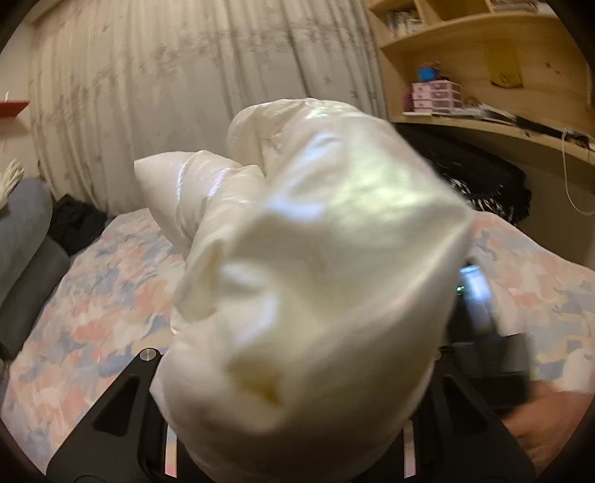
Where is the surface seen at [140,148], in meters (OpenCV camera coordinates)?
(-1.140, -0.650, 1.307)

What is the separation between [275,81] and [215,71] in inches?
17.01

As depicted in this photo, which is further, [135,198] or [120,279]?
[135,198]

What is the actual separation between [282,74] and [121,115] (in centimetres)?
123.6

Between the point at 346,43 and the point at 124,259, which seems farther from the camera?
the point at 346,43

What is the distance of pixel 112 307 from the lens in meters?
0.393

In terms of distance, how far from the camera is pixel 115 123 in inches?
45.38

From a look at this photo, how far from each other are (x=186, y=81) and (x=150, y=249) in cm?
128.0

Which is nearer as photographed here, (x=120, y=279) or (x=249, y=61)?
(x=120, y=279)

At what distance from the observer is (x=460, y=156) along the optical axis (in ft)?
3.192

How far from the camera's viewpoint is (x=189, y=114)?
131.2 cm

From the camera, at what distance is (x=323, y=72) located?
4.296 feet

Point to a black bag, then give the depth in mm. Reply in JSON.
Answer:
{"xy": [483, 186], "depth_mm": 878}

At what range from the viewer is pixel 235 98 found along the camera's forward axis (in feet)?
4.397

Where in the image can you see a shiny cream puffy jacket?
(327, 260)

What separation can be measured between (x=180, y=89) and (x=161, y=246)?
1251 mm

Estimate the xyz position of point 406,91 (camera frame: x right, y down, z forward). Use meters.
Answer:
(0.866, -1.131, 1.362)

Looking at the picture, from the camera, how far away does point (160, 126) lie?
1.287 meters

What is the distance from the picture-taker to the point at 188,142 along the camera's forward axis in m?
1.398
